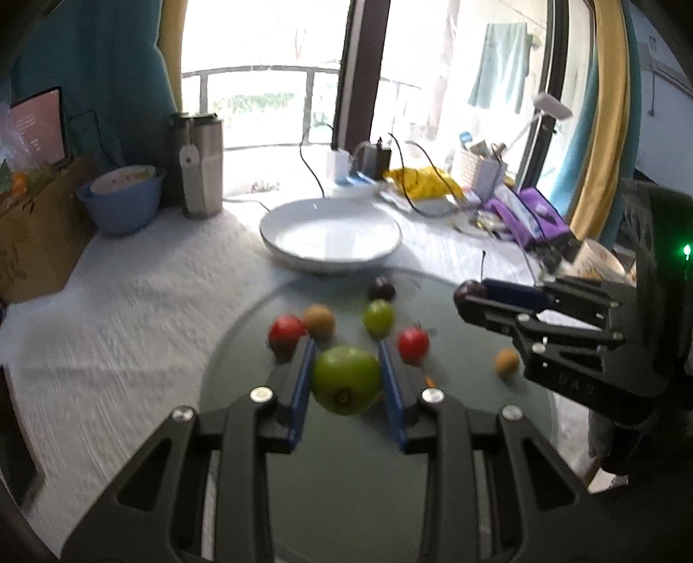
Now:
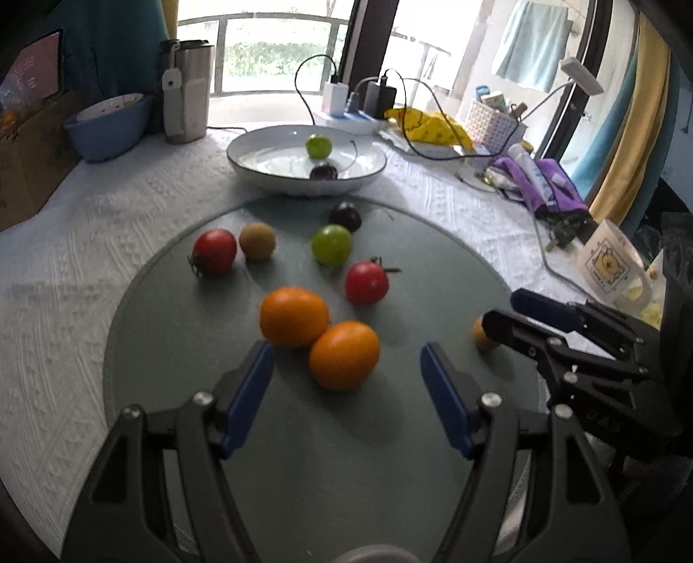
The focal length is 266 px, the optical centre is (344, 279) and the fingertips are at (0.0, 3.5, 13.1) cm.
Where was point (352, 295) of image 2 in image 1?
[405, 357]
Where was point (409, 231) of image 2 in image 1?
[432, 292]
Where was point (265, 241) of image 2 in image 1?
[326, 322]
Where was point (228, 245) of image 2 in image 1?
[298, 329]
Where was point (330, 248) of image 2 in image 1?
[380, 322]
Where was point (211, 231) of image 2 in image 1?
[279, 318]
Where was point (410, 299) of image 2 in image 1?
[445, 350]
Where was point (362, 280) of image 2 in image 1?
[413, 345]
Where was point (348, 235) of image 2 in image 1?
[389, 307]
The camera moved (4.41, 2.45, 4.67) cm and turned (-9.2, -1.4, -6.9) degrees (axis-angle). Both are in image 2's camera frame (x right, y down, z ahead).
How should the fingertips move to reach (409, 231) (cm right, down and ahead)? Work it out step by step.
Same point in image 1: (432, 292)
Lens distortion: small
Without the rotation = (432, 292) rotated by (9.2, 1.4, 6.9) degrees = (440, 260)
Disparity in x = 440 - 409 = 31 px
Pixels from centre = 440 - 344 = 96 px
Depth = (focal length * move right - pixels from centre * move ahead) / disparity = (266 * 4.41 - 96 * 4.67) / 31 = (1173.06 - 448.32) / 31 = 724.74 / 31 = 23.4 cm
Right of the camera ≈ 5.9 cm
Down from the camera ≈ -4.4 cm
Offset = (right, down, depth) - fingertips = (5.9, -4.4, 23.4) - (0.0, 3.5, 13.1) = (5.9, -7.9, 10.3) cm
Would the fingertips close on that exact spot? no
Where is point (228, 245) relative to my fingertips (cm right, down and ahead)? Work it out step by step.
Same point in image 1: (298, 329)
Lens distortion: too large to triangulate
Depth ≈ 15.8 cm
Right of the camera ≈ -7.4 cm
Down from the camera ≈ -2.2 cm
Offset = (right, down, depth) - fingertips = (-7.4, -2.2, 15.8) - (0.0, 3.5, 13.1) = (-7.4, -5.7, 2.7) cm
Would the fingertips close on that exact spot? no
